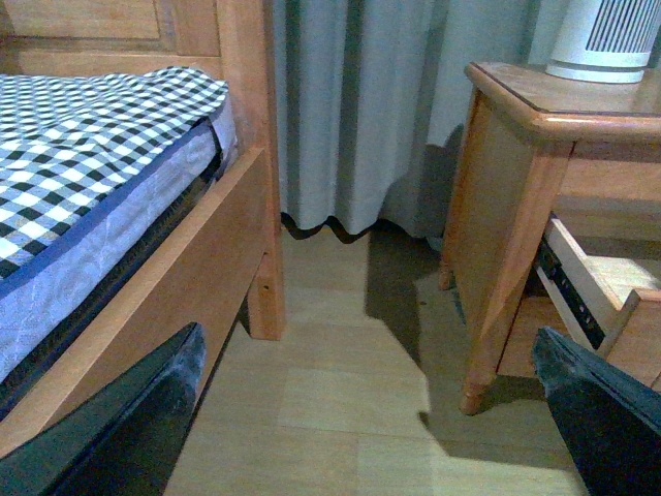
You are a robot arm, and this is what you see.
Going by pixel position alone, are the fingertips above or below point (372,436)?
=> In the camera image, the fingertips are above point (372,436).
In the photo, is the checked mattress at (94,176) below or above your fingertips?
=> The checked mattress at (94,176) appears above the fingertips in the photo.
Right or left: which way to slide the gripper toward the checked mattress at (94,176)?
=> Left, judging by the image.
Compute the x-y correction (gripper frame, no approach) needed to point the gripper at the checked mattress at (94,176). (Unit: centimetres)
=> Move 17.6 centimetres left and 2.8 centimetres down.
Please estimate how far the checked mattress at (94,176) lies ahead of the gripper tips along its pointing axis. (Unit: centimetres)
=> That'd be 20.2 centimetres.
